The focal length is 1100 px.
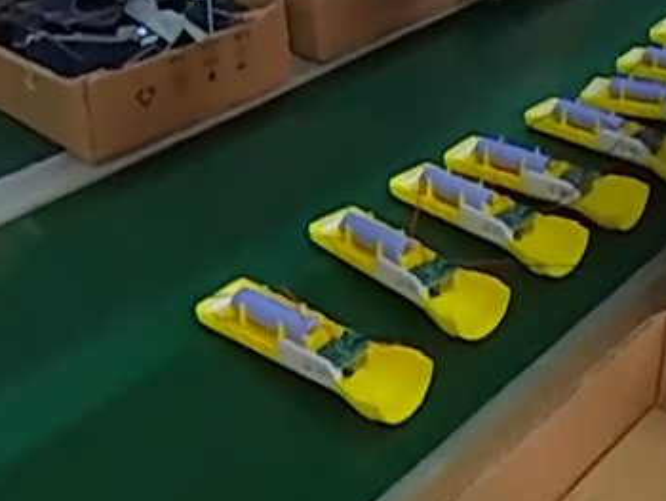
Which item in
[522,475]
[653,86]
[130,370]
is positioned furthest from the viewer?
[653,86]

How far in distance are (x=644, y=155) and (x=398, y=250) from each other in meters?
0.23

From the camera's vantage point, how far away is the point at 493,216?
762 mm

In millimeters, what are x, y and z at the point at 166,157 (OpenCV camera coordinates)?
(-137, -78, 923)

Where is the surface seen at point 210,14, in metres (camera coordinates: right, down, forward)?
(-0.104, -0.201, 0.938)

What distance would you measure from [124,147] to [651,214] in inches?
16.36

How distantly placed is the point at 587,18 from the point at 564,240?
0.47 meters

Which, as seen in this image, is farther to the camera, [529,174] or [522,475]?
[529,174]

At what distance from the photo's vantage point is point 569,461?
556 millimetres

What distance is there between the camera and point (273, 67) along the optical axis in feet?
3.15

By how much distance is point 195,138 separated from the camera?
3.068 feet

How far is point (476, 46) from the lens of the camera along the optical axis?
3.628 ft

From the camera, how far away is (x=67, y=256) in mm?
839

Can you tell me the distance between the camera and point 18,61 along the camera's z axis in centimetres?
86.9

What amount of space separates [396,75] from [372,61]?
3.1cm

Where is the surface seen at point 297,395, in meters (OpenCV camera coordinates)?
(-0.021, 0.089, 0.698)

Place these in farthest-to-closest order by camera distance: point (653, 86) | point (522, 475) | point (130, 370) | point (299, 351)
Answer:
point (653, 86) > point (130, 370) > point (299, 351) > point (522, 475)

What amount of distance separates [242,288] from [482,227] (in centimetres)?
17.4

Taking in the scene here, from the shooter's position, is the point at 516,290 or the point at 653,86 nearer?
the point at 516,290

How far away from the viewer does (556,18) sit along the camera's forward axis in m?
1.12

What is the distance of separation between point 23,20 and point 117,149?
0.15 m

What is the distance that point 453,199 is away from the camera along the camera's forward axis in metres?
0.80

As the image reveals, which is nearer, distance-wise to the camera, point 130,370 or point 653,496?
point 653,496
